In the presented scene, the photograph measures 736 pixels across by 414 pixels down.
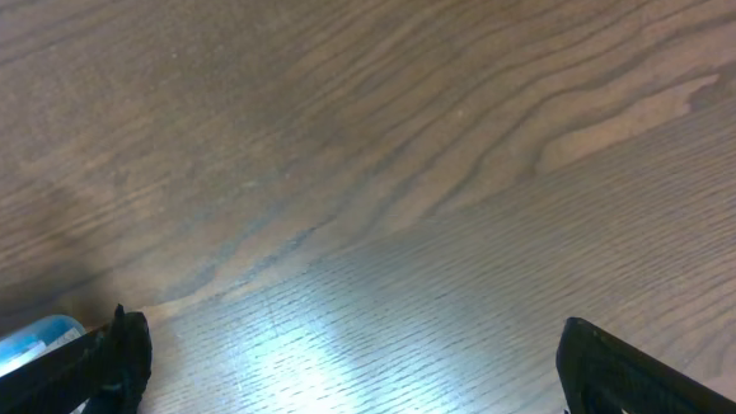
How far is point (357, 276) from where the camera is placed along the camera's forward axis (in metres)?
0.273

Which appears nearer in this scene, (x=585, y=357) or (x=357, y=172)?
(x=585, y=357)

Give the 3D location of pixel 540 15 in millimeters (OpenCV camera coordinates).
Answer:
(105, -117, 251)

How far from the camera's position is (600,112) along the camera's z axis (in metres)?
0.262

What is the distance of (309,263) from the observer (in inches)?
10.64

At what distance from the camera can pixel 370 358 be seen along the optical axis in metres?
0.283

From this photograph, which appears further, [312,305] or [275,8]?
[312,305]

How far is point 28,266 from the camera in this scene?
26.3cm

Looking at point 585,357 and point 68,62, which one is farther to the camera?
point 68,62

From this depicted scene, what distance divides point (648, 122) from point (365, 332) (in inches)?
8.94

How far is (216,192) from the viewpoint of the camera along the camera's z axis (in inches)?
10.24

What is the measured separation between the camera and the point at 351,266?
0.891 feet

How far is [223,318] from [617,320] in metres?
0.266

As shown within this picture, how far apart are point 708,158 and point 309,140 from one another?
0.839ft

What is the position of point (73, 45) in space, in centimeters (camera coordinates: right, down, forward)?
(-18.0, -9.9, 24.1)

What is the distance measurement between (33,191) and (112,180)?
0.170 ft

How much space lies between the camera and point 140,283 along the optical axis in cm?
26.8

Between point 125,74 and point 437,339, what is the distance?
0.264m

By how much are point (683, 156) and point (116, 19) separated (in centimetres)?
36.5

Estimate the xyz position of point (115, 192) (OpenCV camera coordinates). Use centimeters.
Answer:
(-16.2, -0.9, 25.7)

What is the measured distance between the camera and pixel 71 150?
0.825 feet
